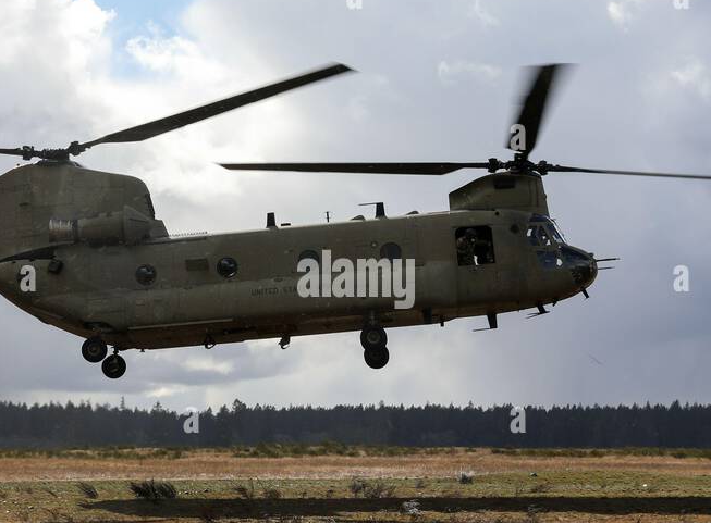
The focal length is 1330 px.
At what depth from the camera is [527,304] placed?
102 ft

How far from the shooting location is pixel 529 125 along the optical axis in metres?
29.9

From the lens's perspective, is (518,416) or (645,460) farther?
(645,460)

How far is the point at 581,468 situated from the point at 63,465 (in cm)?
2339

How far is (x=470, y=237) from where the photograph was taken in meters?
30.5

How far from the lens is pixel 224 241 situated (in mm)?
31208

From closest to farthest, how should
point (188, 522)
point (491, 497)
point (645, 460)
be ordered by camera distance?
point (188, 522), point (491, 497), point (645, 460)

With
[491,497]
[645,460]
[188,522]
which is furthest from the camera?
[645,460]

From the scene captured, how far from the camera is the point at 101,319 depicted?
1248 inches

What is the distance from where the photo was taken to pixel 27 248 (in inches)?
1276

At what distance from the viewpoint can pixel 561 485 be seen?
1661 inches

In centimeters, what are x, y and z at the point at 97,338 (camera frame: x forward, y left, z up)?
(3226, 628, -188)

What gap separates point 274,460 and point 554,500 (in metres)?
33.6

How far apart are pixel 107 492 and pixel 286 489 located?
17.4 ft

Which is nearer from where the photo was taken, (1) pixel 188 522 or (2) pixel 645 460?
(1) pixel 188 522

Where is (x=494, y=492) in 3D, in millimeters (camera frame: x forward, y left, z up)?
(38357, -4056, -6713)

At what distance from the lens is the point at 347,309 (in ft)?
102

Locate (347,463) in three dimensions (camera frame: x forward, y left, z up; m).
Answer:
(60.47, 0.35, -9.28)

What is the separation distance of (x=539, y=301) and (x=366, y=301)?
4041 mm

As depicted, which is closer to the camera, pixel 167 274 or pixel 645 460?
pixel 167 274

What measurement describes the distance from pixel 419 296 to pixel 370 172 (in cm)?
310

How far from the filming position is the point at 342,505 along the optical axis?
3211 cm

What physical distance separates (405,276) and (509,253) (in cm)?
243
